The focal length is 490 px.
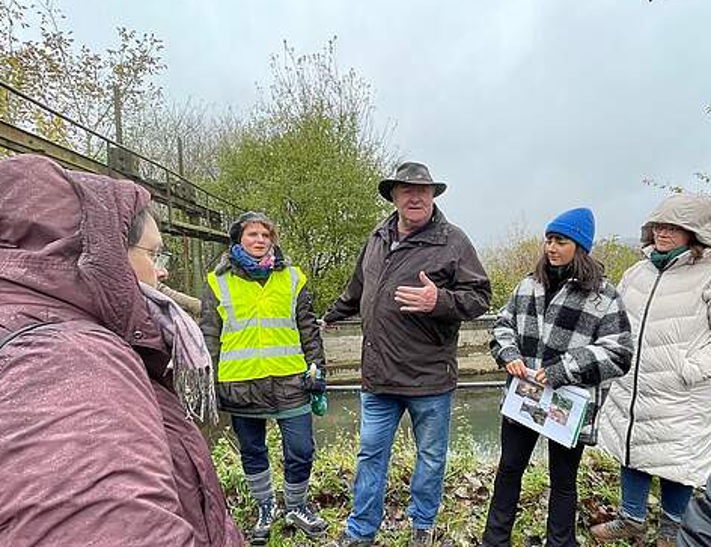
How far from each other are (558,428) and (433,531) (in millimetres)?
1026

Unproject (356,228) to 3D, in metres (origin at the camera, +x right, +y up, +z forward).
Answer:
(0.05, 1.19, 13.28)

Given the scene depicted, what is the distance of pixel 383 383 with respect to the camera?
8.50 feet

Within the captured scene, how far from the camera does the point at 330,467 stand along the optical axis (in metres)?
3.58

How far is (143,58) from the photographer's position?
1254 cm

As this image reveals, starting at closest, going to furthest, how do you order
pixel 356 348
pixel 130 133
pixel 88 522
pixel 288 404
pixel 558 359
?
pixel 88 522
pixel 558 359
pixel 288 404
pixel 356 348
pixel 130 133

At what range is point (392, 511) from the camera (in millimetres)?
3038

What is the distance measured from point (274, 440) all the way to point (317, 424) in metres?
5.13

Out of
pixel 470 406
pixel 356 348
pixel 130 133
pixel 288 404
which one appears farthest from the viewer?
pixel 130 133

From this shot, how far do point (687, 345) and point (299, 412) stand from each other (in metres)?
2.13

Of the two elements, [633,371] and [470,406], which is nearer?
[633,371]

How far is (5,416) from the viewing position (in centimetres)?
80

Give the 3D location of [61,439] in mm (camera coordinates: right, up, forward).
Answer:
(-449, -255, 776)

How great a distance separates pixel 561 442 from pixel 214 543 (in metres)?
1.68

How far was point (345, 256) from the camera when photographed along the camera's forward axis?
534 inches

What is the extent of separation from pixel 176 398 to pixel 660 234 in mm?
2467

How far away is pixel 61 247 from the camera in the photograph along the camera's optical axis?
38.9 inches

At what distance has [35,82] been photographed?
10196 mm

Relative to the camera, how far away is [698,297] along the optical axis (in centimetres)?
242

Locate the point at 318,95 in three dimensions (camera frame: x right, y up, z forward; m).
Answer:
(-0.98, 4.84, 13.76)

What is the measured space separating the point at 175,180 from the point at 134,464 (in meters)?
11.8

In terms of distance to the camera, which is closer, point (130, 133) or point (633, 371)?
point (633, 371)

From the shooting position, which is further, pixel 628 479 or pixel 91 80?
pixel 91 80
